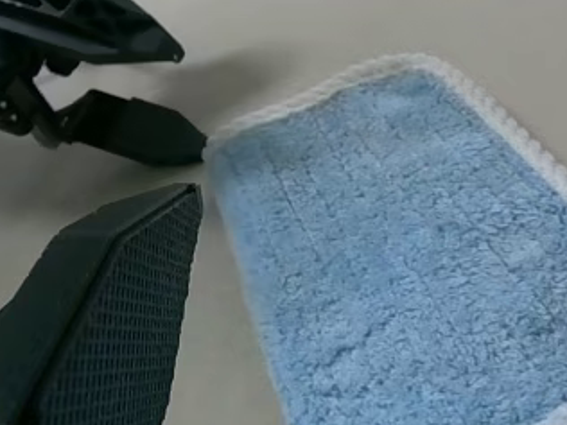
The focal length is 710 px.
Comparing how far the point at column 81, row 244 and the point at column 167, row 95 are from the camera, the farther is the point at column 167, row 95.
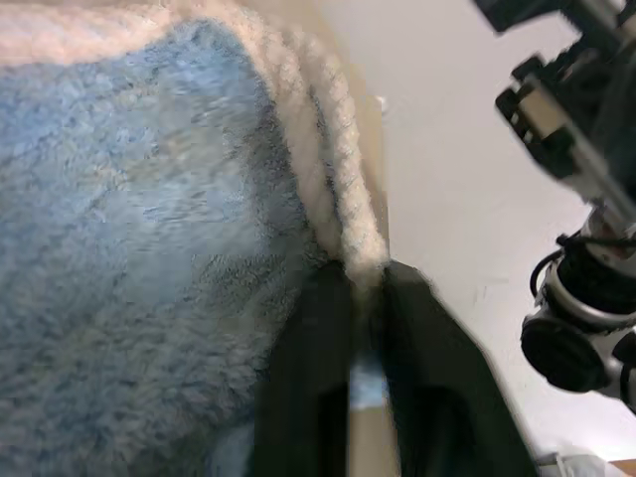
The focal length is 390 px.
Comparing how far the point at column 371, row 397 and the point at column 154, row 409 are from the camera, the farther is the point at column 371, row 397.
